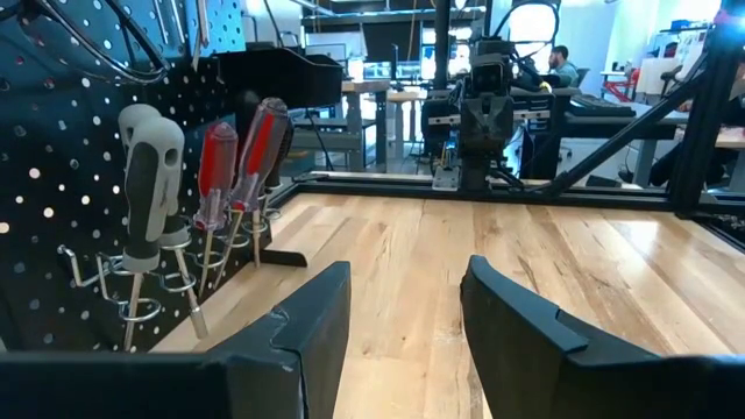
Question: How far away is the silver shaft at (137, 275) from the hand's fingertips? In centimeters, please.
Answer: 21.5

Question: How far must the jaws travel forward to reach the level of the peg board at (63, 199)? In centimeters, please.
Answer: 12.7

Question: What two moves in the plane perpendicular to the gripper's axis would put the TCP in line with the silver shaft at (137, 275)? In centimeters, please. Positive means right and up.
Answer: [-16.6, -6.6]

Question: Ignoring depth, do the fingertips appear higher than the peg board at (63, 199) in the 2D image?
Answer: no

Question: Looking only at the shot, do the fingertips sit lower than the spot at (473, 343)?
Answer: no

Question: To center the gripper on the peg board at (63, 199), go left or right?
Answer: left

